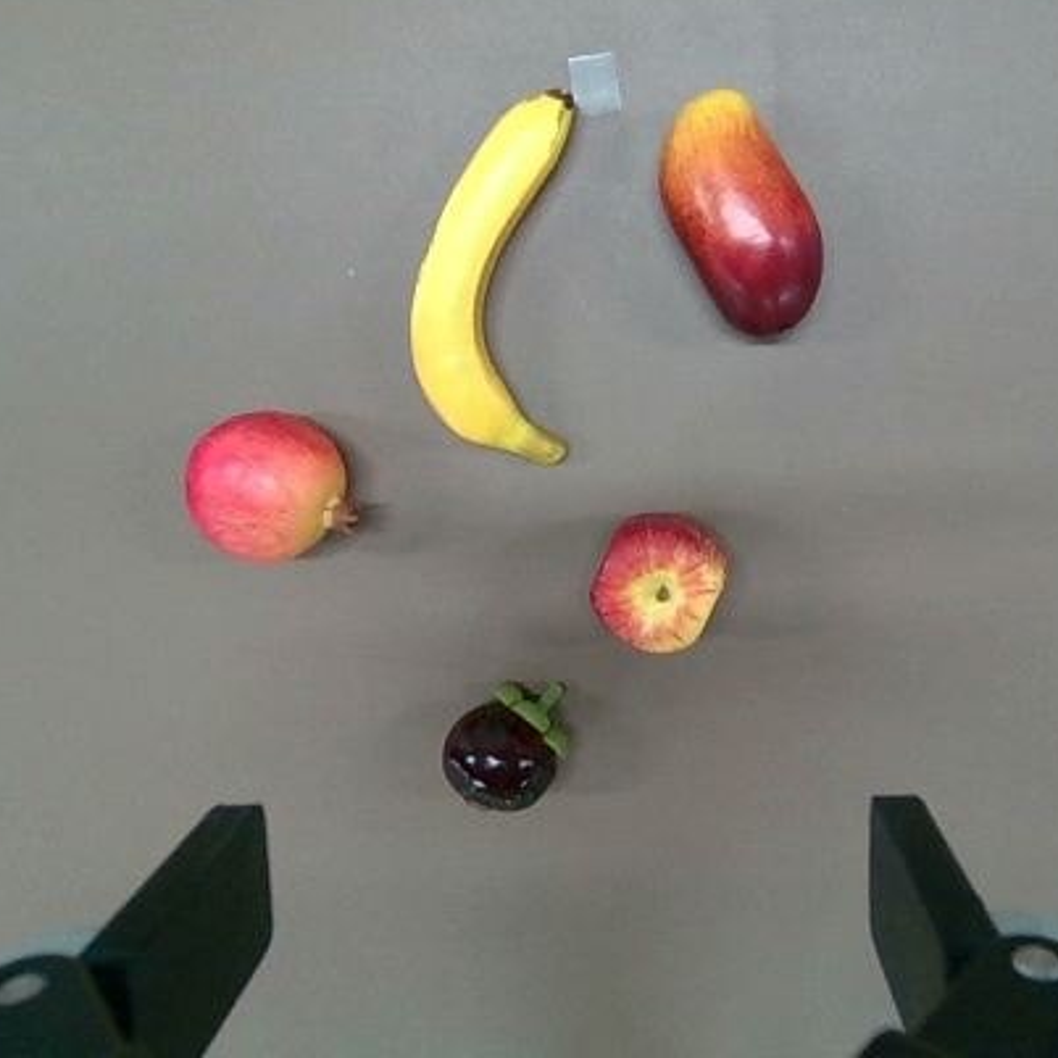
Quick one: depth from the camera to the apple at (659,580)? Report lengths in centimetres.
The camera is 50.4 cm from the apple at (659,580).

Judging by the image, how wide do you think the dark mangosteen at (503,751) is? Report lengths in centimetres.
Around 6.4 cm across.

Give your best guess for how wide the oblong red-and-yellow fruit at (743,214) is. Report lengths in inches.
My estimate is 2.5 in.

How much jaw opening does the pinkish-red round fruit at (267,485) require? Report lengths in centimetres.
Just about 7.9 cm.

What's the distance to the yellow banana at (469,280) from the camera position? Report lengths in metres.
Roughly 0.510 m from the viewpoint.

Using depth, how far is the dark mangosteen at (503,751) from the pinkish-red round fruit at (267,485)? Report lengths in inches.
Best guess: 7.2 in.

